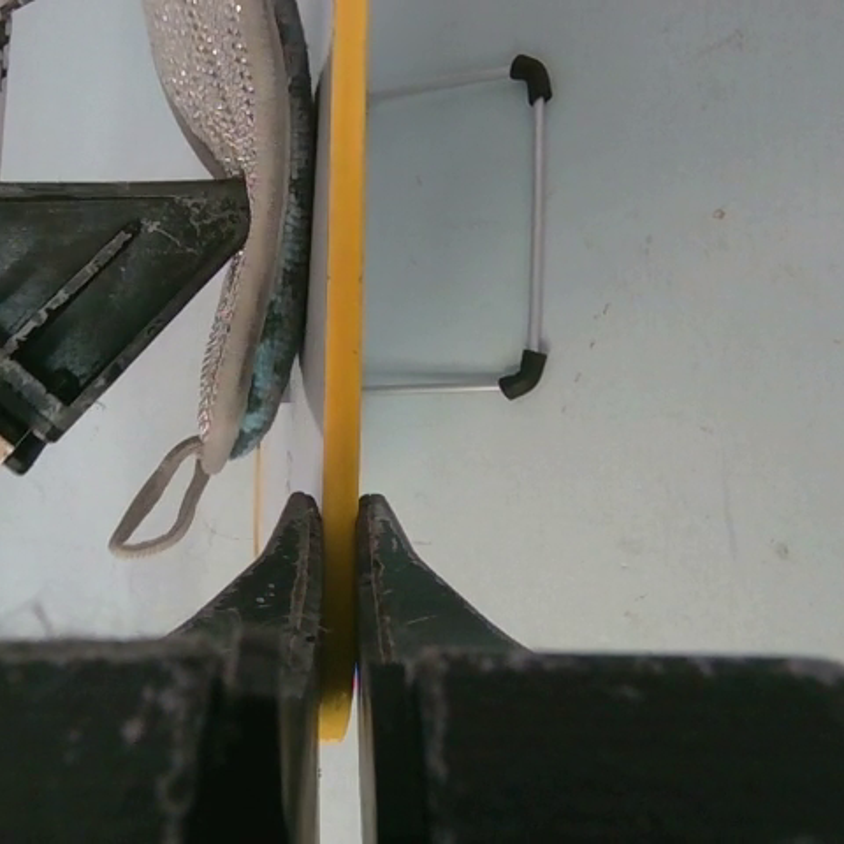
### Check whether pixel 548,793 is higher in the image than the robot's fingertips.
No.

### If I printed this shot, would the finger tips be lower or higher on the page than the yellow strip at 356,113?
In the shot, the finger tips appear lower than the yellow strip at 356,113.

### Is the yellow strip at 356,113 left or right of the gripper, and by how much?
0.3 centimeters to the right, roughly.

